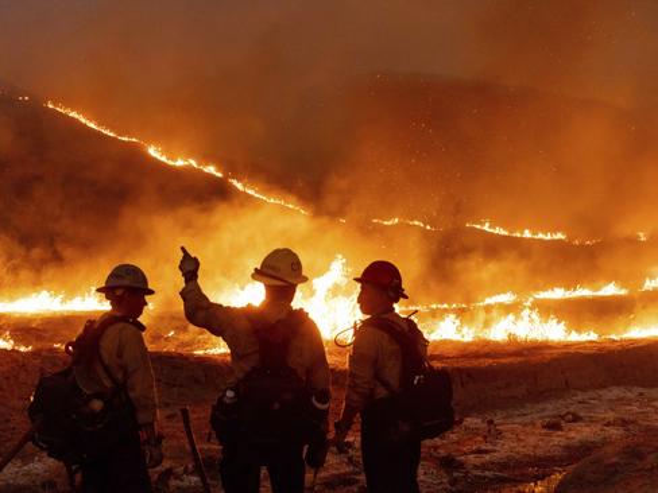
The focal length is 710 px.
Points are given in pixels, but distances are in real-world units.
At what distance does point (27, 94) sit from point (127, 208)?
21.8 m

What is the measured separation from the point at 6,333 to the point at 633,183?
51.7 metres

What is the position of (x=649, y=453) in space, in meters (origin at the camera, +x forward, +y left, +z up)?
(7.08, -3.10, -2.01)

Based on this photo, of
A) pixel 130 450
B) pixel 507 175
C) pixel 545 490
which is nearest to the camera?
pixel 130 450

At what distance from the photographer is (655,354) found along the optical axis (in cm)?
1526

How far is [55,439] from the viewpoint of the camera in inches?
172

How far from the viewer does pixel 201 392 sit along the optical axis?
40.6 feet

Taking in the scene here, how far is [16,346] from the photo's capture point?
13103mm

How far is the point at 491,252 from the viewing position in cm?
4173

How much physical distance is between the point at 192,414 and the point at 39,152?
28558mm

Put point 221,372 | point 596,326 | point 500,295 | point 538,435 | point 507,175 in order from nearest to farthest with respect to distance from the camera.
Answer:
point 538,435 → point 221,372 → point 596,326 → point 500,295 → point 507,175

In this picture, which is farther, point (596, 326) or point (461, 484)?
point (596, 326)

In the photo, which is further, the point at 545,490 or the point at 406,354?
the point at 545,490

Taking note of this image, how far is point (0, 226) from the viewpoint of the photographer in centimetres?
2851

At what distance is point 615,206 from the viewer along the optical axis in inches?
2143

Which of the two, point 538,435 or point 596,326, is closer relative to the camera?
point 538,435

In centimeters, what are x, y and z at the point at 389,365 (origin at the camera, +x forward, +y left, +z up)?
(462, -38, -77)

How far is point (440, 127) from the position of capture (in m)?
71.9

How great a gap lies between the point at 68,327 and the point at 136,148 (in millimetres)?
24766

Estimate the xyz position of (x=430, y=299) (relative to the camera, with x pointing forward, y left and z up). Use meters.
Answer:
(34.49, -4.87, -2.55)

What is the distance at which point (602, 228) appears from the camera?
53.2 metres

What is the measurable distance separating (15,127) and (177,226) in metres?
13.6

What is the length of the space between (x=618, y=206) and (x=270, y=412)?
54813mm
